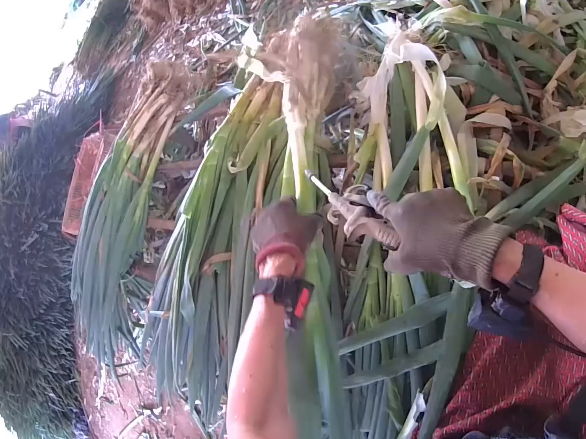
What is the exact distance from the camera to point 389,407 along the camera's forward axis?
1.495 ft

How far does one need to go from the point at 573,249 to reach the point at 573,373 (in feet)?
0.495

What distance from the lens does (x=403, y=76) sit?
59.8cm

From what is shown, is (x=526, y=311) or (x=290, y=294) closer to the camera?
(x=526, y=311)

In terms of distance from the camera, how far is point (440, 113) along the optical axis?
0.525 metres

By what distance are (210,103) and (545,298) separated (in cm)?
88.4

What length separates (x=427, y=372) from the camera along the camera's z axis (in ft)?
1.429

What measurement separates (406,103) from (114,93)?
7.596ft

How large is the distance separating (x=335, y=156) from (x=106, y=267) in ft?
2.614

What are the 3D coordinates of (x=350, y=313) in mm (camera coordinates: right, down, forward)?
(98, 163, 552)

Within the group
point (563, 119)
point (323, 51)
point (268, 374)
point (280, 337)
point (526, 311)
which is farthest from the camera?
point (323, 51)

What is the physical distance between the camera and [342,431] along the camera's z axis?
1.472 feet

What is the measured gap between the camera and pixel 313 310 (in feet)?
1.562

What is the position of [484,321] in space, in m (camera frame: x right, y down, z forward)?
(0.182, 0.096, 0.266)

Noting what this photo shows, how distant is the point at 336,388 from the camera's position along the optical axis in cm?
46.4

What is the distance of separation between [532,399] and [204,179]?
2.215 feet

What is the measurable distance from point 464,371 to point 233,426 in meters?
0.302

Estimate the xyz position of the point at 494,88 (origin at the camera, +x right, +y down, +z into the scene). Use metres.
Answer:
(0.370, -0.253, 0.500)

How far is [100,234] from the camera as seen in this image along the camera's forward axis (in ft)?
3.107

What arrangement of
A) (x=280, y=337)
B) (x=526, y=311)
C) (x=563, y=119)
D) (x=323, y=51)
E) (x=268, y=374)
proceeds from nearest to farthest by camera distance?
(x=526, y=311), (x=268, y=374), (x=280, y=337), (x=563, y=119), (x=323, y=51)

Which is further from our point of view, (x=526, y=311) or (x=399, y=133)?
(x=399, y=133)

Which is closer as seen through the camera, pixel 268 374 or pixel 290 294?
pixel 268 374

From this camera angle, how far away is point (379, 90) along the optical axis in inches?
23.19
